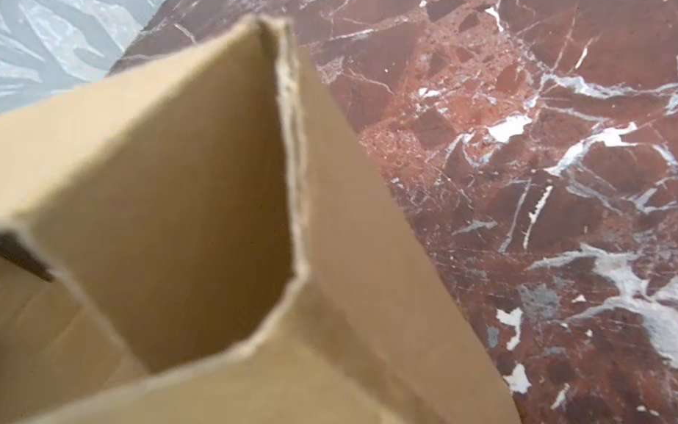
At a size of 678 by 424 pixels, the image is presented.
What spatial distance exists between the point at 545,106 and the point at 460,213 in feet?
0.226

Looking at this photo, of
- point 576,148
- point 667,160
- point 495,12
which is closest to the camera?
point 667,160

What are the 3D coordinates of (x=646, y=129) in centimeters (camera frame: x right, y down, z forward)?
(13.6, -3.4, 20.7)

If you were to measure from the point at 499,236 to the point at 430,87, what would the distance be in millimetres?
119

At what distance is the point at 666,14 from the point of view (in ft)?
0.773

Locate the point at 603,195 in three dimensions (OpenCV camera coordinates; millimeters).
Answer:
(114, -6, 201)

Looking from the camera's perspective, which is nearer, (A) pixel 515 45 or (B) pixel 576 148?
(B) pixel 576 148

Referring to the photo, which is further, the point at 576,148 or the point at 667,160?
the point at 576,148

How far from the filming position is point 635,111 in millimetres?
215

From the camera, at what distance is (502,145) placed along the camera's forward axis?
0.810 feet

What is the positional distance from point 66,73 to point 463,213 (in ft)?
2.072

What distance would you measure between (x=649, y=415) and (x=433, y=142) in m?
0.167

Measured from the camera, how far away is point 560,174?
21.8 cm

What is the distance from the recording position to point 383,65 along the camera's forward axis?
343mm

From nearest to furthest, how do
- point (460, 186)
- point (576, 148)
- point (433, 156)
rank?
point (576, 148)
point (460, 186)
point (433, 156)

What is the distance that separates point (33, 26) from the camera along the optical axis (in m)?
0.662

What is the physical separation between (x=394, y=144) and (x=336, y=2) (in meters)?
0.192

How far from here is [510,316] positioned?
0.642 ft

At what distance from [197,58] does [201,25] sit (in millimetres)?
534

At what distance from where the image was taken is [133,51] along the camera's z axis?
0.639 m

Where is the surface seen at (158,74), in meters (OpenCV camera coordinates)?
(-0.026, -0.019, 0.079)

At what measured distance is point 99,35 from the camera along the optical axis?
0.713 meters

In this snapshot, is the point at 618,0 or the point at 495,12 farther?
the point at 495,12
